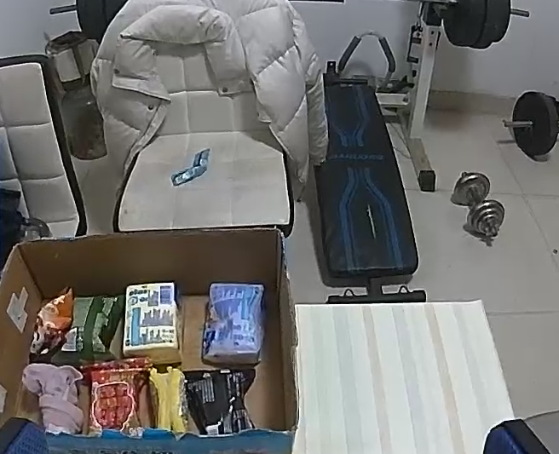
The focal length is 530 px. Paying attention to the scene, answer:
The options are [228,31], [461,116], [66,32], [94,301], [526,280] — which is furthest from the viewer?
[461,116]

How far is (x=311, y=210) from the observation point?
1741 mm

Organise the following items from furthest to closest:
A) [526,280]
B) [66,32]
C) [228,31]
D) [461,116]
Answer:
1. [461,116]
2. [66,32]
3. [526,280]
4. [228,31]

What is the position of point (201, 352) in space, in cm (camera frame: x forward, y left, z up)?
(58.2, 8.8, -14.1)

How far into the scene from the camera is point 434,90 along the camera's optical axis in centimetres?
224.0

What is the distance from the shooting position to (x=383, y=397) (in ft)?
1.824

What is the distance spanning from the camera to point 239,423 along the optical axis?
0.496 meters

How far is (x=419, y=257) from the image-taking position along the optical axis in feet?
5.386

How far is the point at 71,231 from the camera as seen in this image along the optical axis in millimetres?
1156

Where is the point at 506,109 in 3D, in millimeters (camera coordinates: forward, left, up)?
(2267, -1060, 565)

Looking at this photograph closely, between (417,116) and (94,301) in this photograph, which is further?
(417,116)

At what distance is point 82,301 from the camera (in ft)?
1.942

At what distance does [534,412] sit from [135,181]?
122.0 cm

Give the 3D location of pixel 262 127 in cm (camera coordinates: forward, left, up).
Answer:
(137.1, 4.5, 26.3)

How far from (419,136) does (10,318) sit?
1.784 metres

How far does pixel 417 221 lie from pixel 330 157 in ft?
1.223

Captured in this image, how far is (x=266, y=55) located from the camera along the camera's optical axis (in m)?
1.255

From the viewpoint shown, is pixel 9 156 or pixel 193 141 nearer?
pixel 9 156

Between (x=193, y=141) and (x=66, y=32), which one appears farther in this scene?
(x=66, y=32)

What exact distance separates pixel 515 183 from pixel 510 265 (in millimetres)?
458

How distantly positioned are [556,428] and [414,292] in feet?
2.461

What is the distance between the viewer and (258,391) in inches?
21.71

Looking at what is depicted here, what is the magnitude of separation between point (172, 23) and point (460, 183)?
3.708 feet
